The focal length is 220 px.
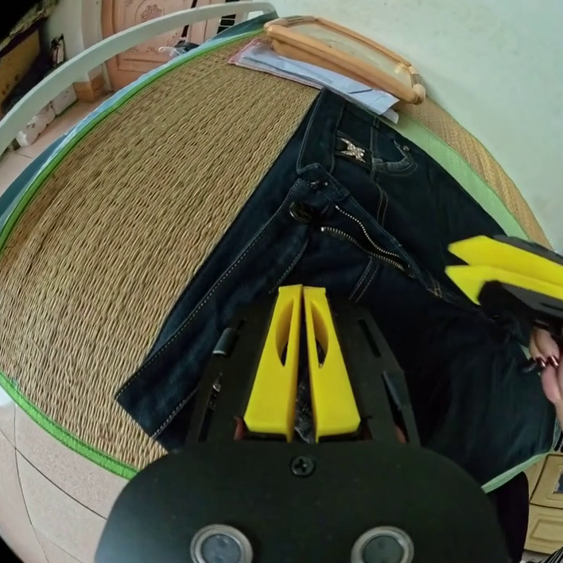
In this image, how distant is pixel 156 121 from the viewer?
22.2cm

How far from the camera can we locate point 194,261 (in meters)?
0.187

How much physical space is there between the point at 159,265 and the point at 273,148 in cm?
19.0

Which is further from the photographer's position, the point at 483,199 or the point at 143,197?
the point at 483,199

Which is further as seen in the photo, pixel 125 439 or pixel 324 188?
pixel 324 188

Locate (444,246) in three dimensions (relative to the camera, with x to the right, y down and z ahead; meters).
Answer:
(0.230, -0.055, 0.264)

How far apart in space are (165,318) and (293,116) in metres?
0.314

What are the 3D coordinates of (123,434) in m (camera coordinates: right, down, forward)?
(-0.130, 0.117, 0.127)

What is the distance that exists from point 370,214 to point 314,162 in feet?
0.301

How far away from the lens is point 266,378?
0.239 ft

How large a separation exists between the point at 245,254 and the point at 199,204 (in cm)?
7.0

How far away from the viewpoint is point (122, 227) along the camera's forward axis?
177 millimetres

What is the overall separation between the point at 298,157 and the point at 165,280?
7.93 inches

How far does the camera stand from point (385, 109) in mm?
307

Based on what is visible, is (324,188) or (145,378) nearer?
(145,378)

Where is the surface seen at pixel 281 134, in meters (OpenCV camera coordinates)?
(-0.003, -0.195, 0.263)

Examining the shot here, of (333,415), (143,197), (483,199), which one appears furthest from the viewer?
(483,199)

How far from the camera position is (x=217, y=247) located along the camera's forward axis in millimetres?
194

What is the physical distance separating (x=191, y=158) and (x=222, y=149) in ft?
0.122

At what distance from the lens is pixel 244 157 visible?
0.772 feet

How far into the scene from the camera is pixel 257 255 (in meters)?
0.197

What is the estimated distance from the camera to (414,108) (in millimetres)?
416

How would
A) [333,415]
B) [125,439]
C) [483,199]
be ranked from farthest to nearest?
[483,199], [125,439], [333,415]
